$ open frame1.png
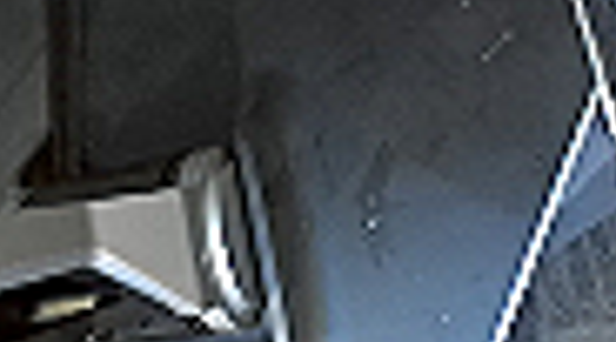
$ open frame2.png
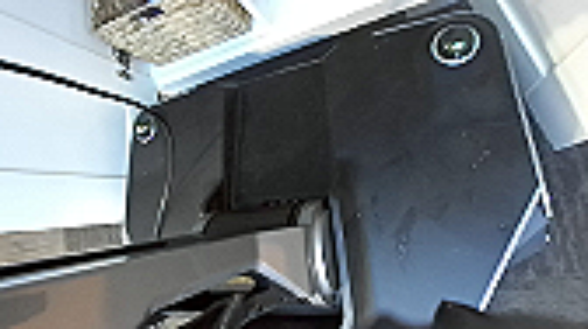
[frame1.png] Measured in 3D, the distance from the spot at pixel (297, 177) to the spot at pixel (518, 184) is 14.4 centimetres.
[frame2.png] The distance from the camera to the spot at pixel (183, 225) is 52.0 centimetres.
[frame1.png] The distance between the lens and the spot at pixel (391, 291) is 41.0 centimetres.
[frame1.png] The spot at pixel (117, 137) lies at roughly 50.7 centimetres from the camera.
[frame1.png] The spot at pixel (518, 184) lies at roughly 39.9 centimetres from the camera.
